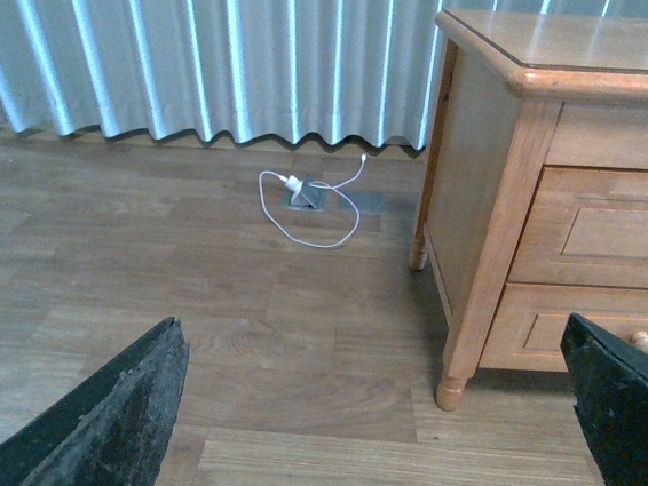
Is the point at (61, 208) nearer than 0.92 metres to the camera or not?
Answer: No
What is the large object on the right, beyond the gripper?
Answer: A wooden desk with drawers
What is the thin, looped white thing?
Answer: It is a charging cable lying on the floor.
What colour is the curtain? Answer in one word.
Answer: Blue
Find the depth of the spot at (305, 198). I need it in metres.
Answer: 1.28 metres
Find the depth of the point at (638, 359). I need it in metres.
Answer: 0.08 metres
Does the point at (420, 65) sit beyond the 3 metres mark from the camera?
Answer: No
